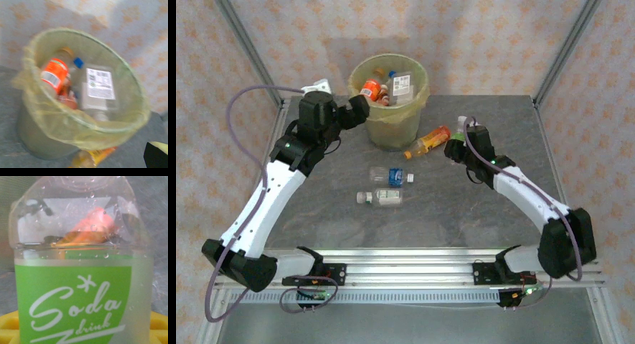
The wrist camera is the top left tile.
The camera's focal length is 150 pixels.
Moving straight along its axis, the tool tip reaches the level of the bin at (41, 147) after 8.1 inches.
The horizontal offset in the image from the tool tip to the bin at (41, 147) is 2.6 inches left.
